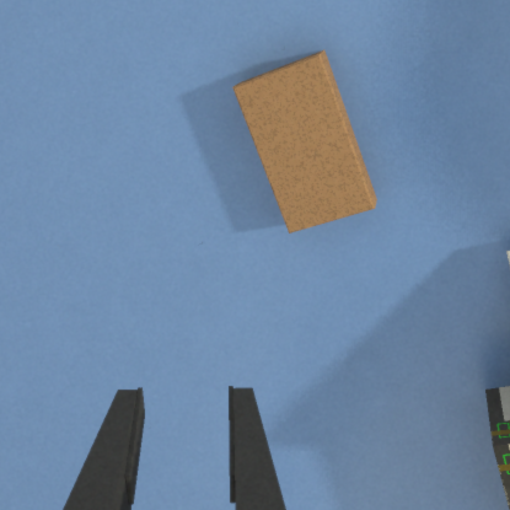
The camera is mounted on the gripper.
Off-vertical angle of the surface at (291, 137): 90 deg
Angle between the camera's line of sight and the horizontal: 64 deg
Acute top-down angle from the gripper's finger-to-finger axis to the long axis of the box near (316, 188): 69 deg
